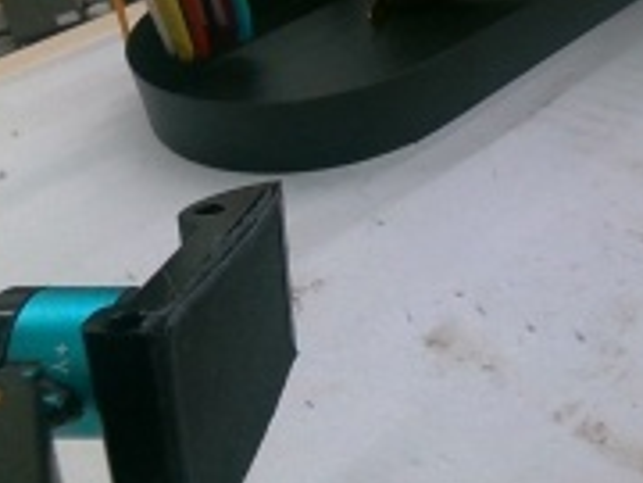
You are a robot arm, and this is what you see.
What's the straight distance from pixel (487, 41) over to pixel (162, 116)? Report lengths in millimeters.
Approximately 129 millimeters.
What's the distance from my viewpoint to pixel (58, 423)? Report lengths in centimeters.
I'd estimate 8.8 centimeters.
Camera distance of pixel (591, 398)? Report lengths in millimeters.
Somewhere near 191 millimeters.
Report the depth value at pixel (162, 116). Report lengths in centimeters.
31.4 centimeters, roughly.
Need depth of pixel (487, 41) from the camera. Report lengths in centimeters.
The camera is 29.9 centimeters from pixel (487, 41).
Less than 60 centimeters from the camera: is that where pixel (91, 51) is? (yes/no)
Yes
